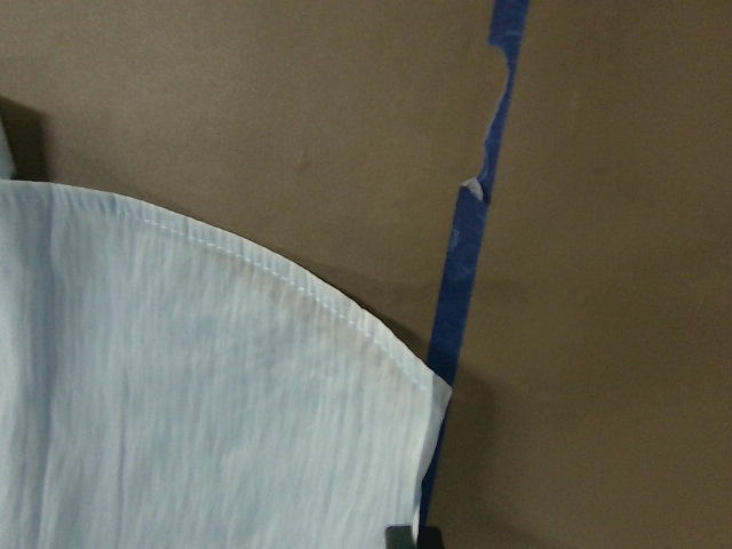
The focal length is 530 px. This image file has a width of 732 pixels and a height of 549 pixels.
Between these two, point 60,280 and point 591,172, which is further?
point 60,280

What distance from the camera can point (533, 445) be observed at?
0.167 metres

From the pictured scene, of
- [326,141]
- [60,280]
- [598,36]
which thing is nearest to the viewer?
[598,36]

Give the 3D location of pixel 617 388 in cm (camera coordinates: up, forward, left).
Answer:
(-3.5, 15.9, -7.5)

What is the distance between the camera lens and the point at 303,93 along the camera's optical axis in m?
0.175

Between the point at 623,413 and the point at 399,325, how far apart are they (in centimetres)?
7.3

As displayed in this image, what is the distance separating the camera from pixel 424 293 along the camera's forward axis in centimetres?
17.1

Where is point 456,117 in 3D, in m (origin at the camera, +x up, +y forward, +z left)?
(0.048, 0.164, -0.028)

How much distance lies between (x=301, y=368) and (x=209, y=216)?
63mm

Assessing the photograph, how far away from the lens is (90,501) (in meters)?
0.202

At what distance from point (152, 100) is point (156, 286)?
6.7 cm

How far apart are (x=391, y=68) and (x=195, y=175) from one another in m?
0.078

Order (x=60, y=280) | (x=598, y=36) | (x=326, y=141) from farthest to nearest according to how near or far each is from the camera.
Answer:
(x=60, y=280)
(x=326, y=141)
(x=598, y=36)

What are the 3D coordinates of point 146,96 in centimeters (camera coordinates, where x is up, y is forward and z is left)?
(6.3, 18.9, 7.9)

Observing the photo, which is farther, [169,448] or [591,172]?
[169,448]

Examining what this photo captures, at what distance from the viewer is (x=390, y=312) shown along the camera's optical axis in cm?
17.4

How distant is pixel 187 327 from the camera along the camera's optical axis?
0.620 ft

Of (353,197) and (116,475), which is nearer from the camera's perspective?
(353,197)

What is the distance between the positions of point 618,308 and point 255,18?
14.9 centimetres

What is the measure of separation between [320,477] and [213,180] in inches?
4.27

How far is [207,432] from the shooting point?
0.189m

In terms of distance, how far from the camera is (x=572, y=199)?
0.158 metres

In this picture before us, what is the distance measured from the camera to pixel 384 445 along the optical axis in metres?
0.169
